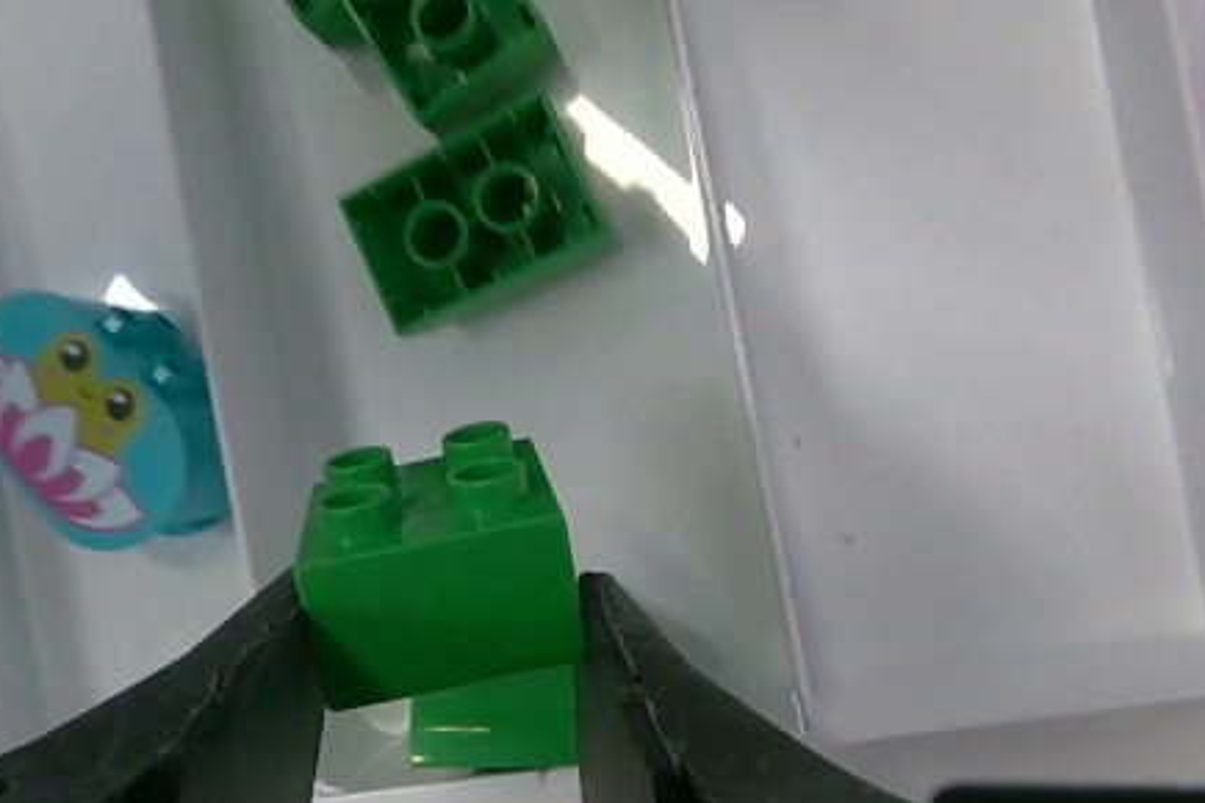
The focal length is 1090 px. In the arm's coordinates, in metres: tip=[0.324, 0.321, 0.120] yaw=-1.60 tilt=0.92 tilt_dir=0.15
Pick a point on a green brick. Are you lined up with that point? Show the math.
Green brick: at (433, 563)
Where the gripper would land, going straight down: (450, 594)
Error right in the picture ≈ 0.003 m
Error up in the picture ≈ 0.006 m
Picture right, in the arm's axes = (cos(yaw), sin(yaw)) = (cos(-1.60), sin(-1.60)) = (-0.029, -1.000)
Picture up, in the arm's axes = (-sin(yaw), cos(yaw)) = (1.000, -0.029)
Move = error right × picture right + error up × picture up = 0.003 × (-0.029, -1.000) + 0.006 × (1.000, -0.029) = (0.006, -0.003) m
Target = tip + move = (0.324, 0.321) + (0.006, -0.003) = (0.330, 0.318) m
Distance to move = √(0.006² + (-0.003)²) = 0.007 m
Lined up (within 0.02 m)? 0.007 < 0.02, so yes
